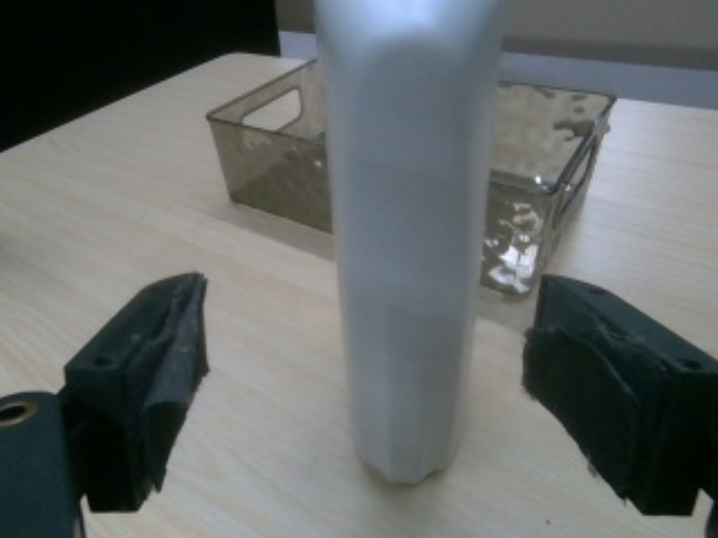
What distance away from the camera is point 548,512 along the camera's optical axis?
0.707 feet

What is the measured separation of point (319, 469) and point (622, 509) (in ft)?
0.434

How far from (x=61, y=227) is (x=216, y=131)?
0.166 m

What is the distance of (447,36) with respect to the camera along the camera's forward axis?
0.109 metres

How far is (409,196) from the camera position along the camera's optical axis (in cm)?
13.3

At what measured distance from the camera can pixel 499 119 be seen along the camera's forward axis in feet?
1.330

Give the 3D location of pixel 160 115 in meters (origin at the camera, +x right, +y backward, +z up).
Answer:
(-0.243, -0.577, 0.188)

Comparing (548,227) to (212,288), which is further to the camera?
(212,288)

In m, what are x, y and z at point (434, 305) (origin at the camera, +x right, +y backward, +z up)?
(0.023, -0.157, -0.012)

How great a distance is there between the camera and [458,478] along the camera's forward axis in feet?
0.746

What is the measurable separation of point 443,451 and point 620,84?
234.9cm

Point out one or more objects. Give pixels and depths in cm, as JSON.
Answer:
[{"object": "bin", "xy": [521, 144], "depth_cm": 40.9}, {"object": "bottle", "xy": [409, 245], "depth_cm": 14.2}]

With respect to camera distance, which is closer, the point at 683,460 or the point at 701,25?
the point at 683,460

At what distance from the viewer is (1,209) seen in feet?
1.407

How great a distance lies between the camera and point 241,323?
1.003ft

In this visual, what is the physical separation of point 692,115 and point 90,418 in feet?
1.923

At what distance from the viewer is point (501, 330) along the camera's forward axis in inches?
11.55

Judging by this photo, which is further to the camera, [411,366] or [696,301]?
[696,301]
